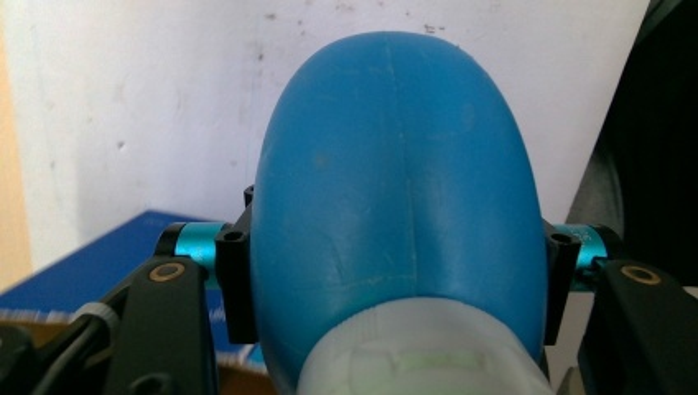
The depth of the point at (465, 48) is 11.2 inches.
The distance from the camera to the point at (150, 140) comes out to 12.2 inches.
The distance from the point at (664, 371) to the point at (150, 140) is 13.7 inches.
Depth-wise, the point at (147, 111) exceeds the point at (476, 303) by 9.4 inches.
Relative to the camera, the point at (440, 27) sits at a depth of 11.0 inches.
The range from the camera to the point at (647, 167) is 15.6 inches.
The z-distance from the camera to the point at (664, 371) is 2.1 inches.
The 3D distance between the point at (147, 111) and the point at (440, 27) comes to 9.9 inches.
